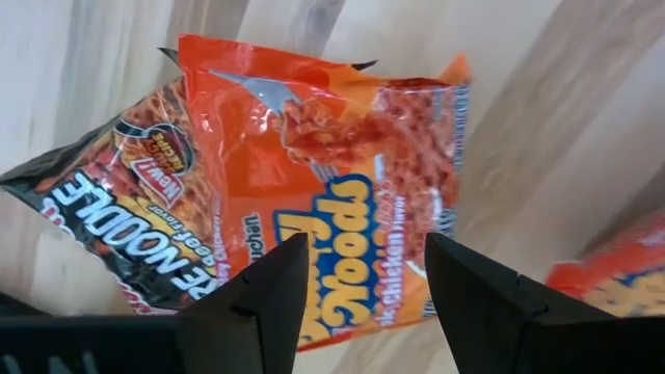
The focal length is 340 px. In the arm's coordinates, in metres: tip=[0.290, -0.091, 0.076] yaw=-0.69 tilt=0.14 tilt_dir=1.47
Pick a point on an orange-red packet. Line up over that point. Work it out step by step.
Orange-red packet: pixel (333, 178)
Going straight down, the gripper lands at: (366, 216)
Error right in the image: about -0.014 m
Error up in the image: about 0.017 m
Image right, in the arm's axes = (cos(yaw), sin(yaw)) = (cos(-0.69), sin(-0.69)) = (0.771, -0.637)
Image up, in the arm's axes = (-sin(yaw), cos(yaw)) = (0.637, 0.771)
Move = error right * image right + error up * image up = -0.014 * (0.771, -0.637) + 0.017 * (0.637, 0.771) = (0.000, 0.022) m
New position = tip + move = (0.290, -0.091) + (0.000, 0.022) = (0.290, -0.069) m
Distance to move = sqrt(0.000^2 + 0.022^2) = 0.022 m
Lined up already (within 0.02 m)? 0.022 >= 0.02, so no
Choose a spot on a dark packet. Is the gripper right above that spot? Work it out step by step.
Dark packet: pixel (72, 224)
Going straight down, the gripper lands at: (366, 216)
Error right in the image: about -0.135 m
Error up in the image: about -0.006 m
Image right, in the arm's axes = (cos(yaw), sin(yaw)) = (cos(-0.69), sin(-0.69)) = (0.771, -0.637)
Image up, in the arm's axes = (-sin(yaw), cos(yaw)) = (0.637, 0.771)
Move = error right * image right + error up * image up = -0.135 * (0.771, -0.637) + (-0.006) * (0.637, 0.771) = (-0.108, 0.081) m
New position = tip + move = (0.290, -0.091) + (-0.108, 0.081) = (0.182, -0.010) m
Distance to move = sqrt((-0.108)^2 + 0.081^2) = 0.135 m
Lined up (within 0.02 m)? 0.135 >= 0.02, so no
